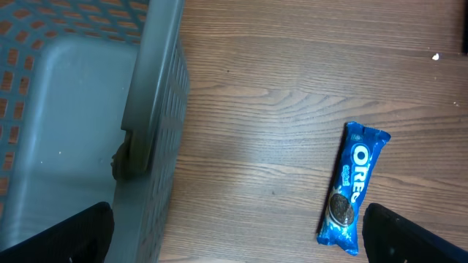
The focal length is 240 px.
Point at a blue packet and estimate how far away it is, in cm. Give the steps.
Position in the image: (366, 141)
Endpoints: (336, 244), (369, 128)
Size in pixels = √((369 - 336)² + (244 - 128)²) = 121 px
True size ≈ 18.8 cm
Distance from the camera = focal length × true size / size in pixels = 240 × 18.8 / 121 = 37.3 cm
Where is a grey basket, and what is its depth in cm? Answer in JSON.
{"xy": [95, 74], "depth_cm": 38.8}
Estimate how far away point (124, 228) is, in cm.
15.3
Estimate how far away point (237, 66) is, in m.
0.398
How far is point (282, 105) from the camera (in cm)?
39.7
